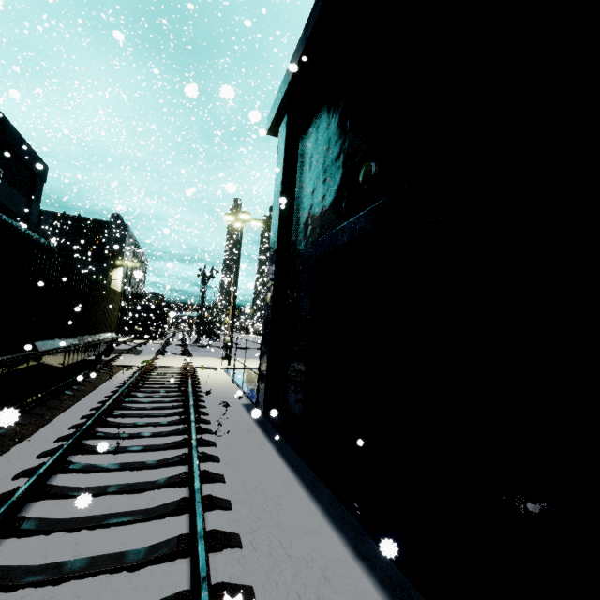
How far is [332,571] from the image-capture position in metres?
3.31

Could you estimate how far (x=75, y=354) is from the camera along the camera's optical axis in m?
11.1

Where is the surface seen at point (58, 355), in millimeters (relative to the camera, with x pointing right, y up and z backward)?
(-7714, -1782, -9586)

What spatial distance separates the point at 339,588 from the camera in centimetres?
309

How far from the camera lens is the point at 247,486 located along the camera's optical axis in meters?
4.87

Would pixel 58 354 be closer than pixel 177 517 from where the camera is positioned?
No

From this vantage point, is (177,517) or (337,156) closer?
(177,517)

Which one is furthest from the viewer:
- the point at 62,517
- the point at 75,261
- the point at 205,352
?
the point at 75,261

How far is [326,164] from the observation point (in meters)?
7.86

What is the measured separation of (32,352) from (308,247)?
7745 millimetres

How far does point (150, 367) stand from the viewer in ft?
52.9

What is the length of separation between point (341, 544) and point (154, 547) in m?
2.19

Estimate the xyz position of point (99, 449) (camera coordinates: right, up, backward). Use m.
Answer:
(-2.93, -2.19, -4.39)

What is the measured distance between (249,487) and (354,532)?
1776mm

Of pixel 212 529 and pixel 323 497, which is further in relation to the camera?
pixel 323 497

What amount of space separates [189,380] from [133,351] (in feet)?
55.1

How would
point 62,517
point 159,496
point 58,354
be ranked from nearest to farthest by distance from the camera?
point 62,517
point 159,496
point 58,354

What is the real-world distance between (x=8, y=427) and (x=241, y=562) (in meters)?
6.67

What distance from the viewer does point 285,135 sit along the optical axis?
10195 millimetres

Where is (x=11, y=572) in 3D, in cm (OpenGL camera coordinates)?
(-268, -253, -279)

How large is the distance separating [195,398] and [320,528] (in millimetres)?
6750

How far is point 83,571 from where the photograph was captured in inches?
114

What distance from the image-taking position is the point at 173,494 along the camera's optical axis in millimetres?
4375
